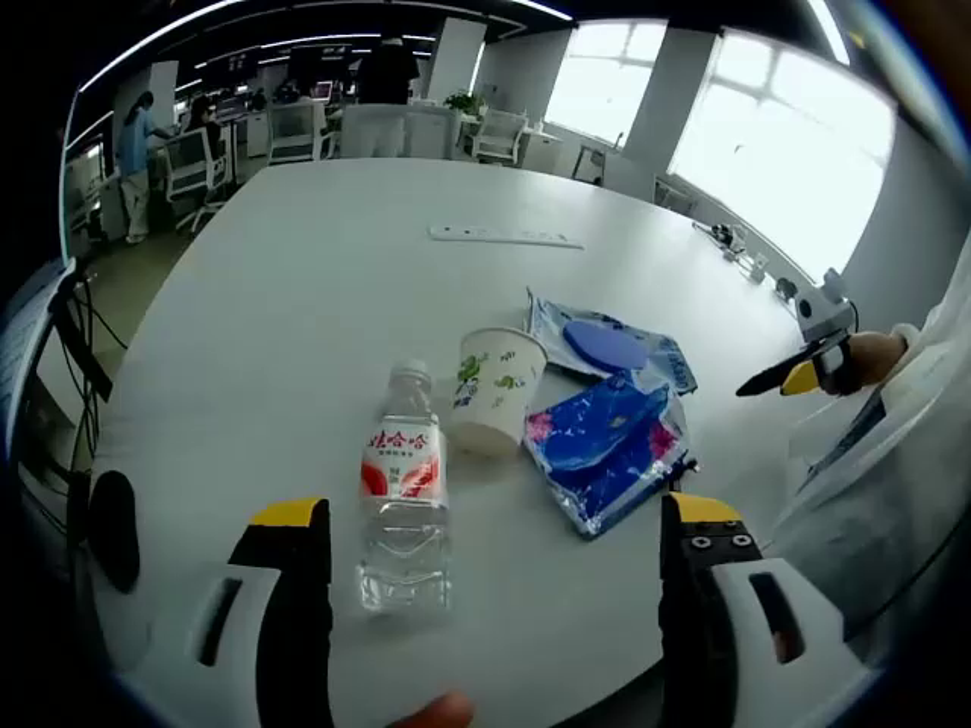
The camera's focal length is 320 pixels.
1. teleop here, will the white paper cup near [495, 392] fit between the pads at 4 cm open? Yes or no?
no
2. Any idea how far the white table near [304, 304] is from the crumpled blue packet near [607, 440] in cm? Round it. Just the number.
33
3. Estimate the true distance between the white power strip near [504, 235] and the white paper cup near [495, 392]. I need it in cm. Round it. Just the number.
39
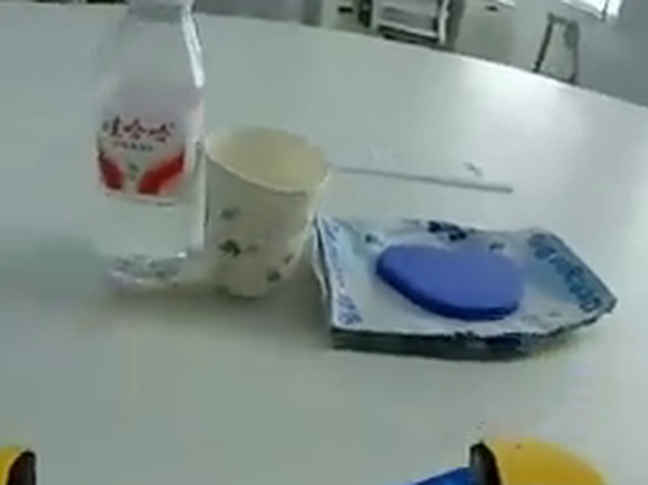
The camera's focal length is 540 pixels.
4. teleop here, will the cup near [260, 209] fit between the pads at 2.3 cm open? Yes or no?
no
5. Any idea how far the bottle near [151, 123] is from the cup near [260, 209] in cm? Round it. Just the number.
7
